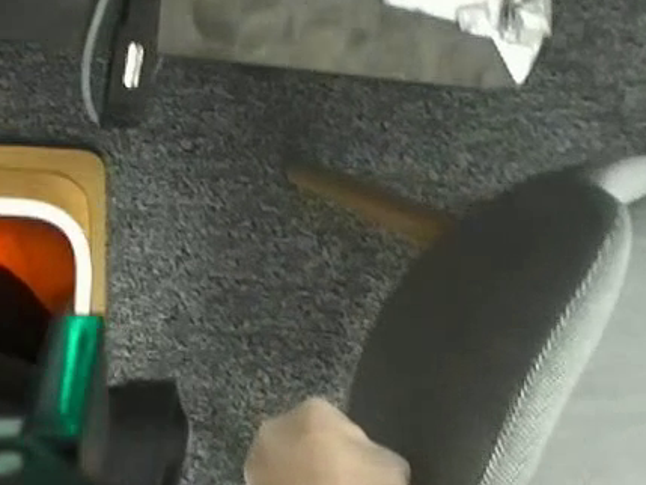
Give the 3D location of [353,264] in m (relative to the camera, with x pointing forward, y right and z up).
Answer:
(1.293, 0.032, -0.025)

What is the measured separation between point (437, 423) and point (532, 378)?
6.7 cm

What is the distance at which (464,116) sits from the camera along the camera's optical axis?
1.306 metres

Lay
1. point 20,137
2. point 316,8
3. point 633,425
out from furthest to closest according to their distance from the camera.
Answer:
point 20,137
point 633,425
point 316,8

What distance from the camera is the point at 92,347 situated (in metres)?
0.142

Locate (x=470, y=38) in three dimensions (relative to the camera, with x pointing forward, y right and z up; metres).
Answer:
(0.542, 0.070, 0.099)

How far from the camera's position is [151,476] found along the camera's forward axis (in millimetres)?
454

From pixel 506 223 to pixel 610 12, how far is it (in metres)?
0.733

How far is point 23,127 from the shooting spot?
3.892ft

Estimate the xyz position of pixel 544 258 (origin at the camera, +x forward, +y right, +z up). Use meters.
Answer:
(0.608, 0.116, -0.008)

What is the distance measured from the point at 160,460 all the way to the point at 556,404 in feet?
0.668

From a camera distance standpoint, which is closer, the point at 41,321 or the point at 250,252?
the point at 41,321

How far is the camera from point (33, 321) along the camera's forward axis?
0.529 meters

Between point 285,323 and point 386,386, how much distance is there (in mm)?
631

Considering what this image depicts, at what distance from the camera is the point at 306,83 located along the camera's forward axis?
126.1 centimetres

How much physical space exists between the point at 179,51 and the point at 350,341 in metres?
0.817

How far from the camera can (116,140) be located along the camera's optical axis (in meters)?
1.218

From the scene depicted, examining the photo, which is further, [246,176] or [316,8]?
[246,176]

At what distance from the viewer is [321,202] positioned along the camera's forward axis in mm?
1276

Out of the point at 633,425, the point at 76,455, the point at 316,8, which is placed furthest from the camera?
the point at 633,425

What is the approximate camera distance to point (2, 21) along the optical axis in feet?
1.619

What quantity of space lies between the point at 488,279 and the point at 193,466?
718 mm

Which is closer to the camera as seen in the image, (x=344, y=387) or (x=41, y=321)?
(x=41, y=321)
